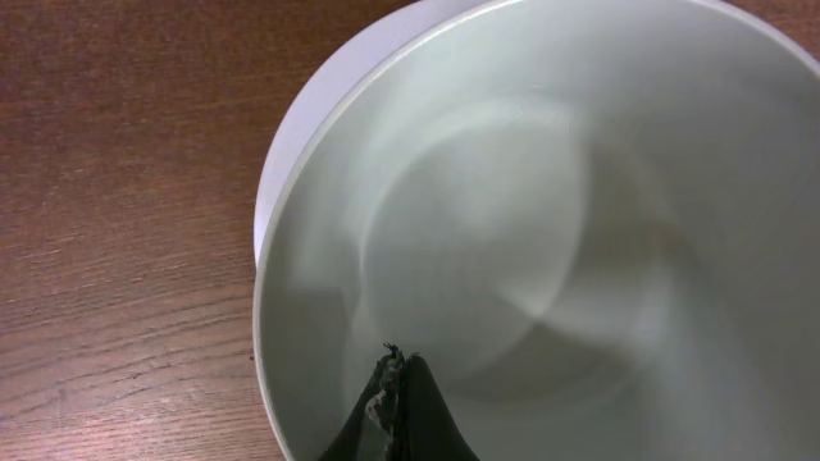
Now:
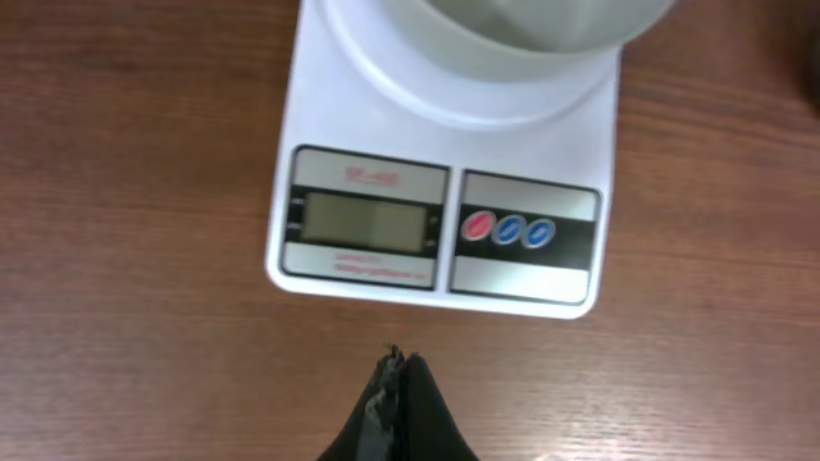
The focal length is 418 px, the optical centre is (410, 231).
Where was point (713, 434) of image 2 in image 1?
out of view
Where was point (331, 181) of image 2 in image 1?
out of view
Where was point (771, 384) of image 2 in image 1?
out of view
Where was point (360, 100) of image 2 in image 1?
hidden
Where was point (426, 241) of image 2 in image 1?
out of view
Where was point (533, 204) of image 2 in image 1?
out of view
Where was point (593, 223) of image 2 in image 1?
out of view
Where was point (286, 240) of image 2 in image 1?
out of view
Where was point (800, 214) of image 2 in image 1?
out of view
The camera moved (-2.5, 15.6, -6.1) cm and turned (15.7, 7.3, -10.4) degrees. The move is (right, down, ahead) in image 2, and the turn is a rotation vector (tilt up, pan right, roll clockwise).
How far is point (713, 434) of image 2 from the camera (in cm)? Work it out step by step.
In image 1: out of view, so can't triangulate
Estimated depth ≈ 21.9 cm
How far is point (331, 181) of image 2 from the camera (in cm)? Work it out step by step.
In image 1: out of view, so can't triangulate
Estimated depth ≈ 17.8 cm
